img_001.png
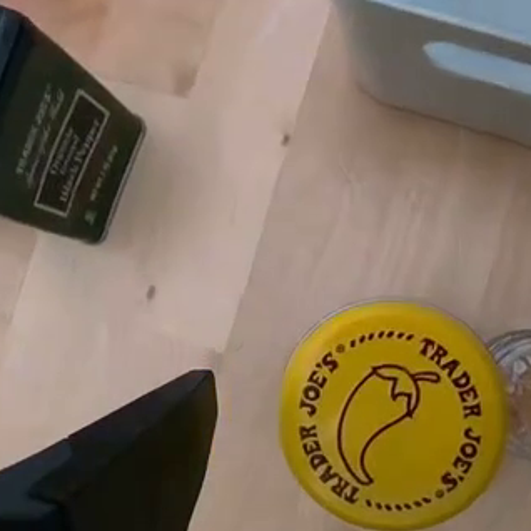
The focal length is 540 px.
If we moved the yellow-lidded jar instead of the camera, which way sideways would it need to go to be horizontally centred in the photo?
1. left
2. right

1

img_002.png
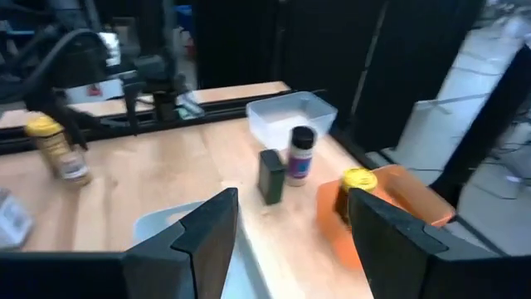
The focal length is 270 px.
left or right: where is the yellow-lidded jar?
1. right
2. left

2

